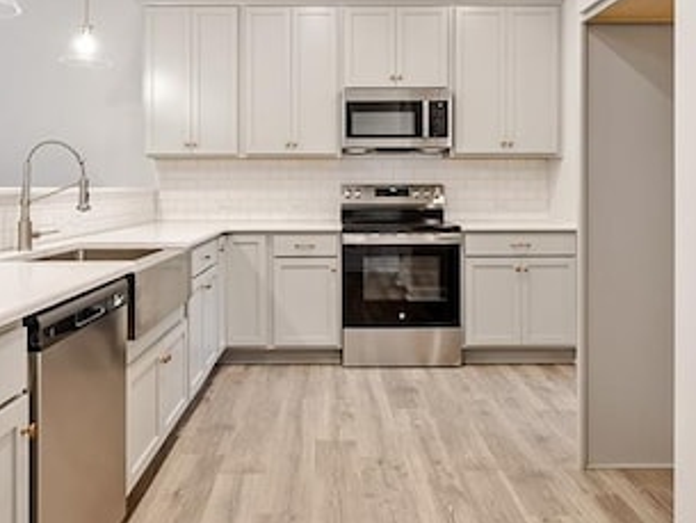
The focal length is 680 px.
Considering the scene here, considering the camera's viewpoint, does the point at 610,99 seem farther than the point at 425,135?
No

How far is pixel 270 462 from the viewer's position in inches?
113

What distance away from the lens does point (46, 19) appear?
16.2 feet

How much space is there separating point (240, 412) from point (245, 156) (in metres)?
1.91

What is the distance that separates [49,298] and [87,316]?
0.83ft

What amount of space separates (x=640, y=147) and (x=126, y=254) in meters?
2.24

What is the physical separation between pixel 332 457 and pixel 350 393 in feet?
3.02

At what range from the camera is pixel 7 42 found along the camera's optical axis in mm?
4943

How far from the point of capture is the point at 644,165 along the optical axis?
106 inches

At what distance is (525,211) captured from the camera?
499 centimetres

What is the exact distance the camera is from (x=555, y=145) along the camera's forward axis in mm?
4620

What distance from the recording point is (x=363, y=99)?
179 inches

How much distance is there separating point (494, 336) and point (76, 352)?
3066 millimetres

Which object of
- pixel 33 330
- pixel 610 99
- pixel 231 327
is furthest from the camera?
pixel 231 327

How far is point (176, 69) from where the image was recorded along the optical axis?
458 cm

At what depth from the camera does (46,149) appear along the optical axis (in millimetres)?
5050

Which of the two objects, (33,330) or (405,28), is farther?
(405,28)

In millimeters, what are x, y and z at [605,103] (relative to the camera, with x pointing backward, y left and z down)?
(-2657, -1023, -630)

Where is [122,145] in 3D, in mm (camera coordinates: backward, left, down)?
(-5052, 1708, -889)

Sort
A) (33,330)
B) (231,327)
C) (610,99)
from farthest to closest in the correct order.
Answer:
(231,327) → (610,99) → (33,330)

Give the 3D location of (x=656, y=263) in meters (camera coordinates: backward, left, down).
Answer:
(-2.72, -1.23, 0.00)

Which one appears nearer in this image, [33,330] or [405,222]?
[33,330]

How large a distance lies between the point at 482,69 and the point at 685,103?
3.06m
